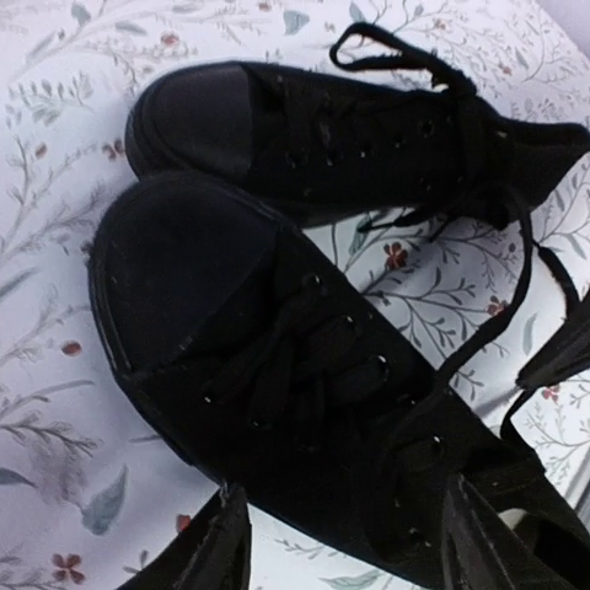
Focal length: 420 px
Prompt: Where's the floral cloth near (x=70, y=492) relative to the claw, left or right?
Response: The floral cloth near (x=70, y=492)? left.

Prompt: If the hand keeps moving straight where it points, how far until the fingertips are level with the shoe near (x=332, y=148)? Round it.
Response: It's 0.12 m.

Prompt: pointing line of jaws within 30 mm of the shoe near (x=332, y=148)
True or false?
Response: False

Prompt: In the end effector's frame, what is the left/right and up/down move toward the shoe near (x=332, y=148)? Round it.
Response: To center the shoe near (x=332, y=148) on the tool axis, the gripper moves 0.01 m left and 0.07 m up.

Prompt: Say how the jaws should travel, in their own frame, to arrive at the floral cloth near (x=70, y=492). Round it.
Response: It's 0.11 m left, 0.04 m down and 0.02 m forward in the gripper's frame.

